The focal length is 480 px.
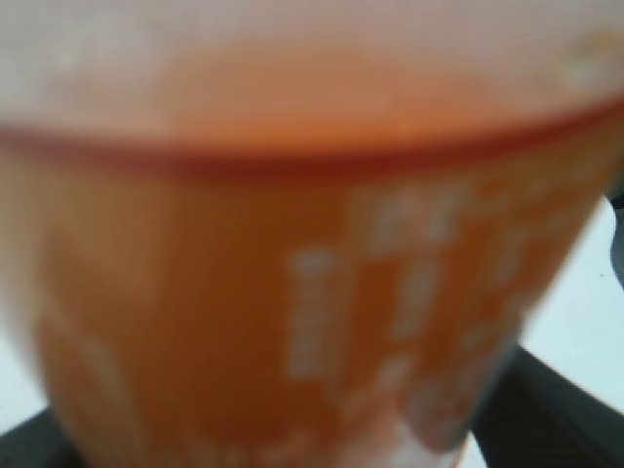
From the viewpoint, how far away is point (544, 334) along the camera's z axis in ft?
0.747

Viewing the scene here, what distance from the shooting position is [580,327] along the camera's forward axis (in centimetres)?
23.1

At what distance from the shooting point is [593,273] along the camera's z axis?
0.831 feet

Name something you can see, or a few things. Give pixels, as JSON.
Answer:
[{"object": "bottle", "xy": [293, 273]}]

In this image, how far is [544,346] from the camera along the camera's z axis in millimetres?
223

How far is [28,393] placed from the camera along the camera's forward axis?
0.541 feet

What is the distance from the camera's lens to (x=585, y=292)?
24.4cm

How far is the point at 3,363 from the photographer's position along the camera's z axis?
173 millimetres

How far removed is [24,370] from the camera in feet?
0.570
